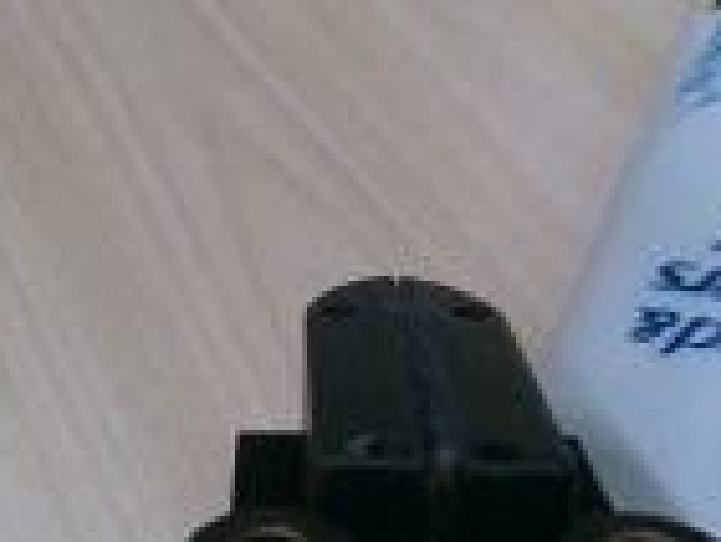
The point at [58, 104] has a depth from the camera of 7.8 in.
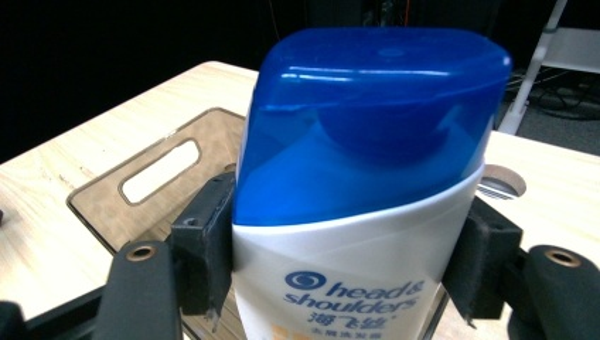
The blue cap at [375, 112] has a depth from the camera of 2.1 in.
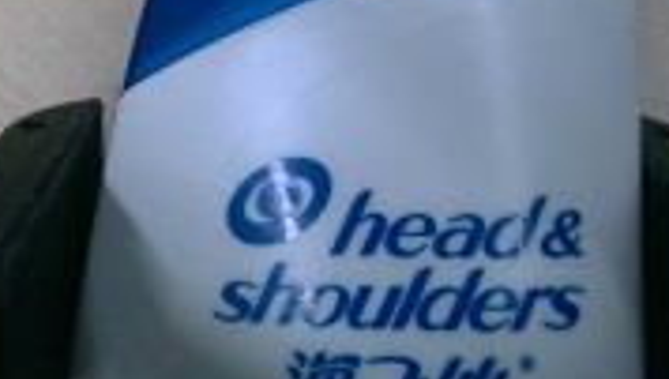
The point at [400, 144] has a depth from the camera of 2.6 in.
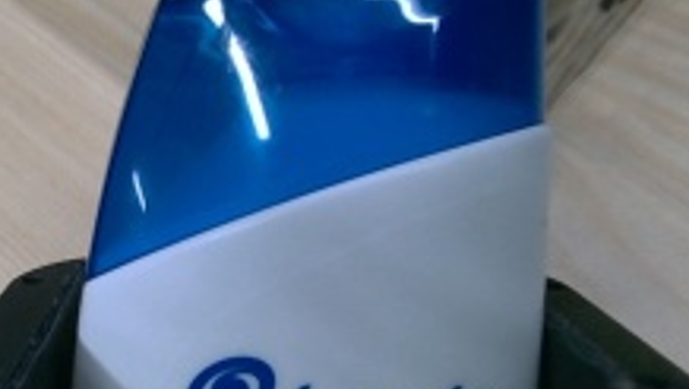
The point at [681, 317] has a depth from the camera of 6.6 in.
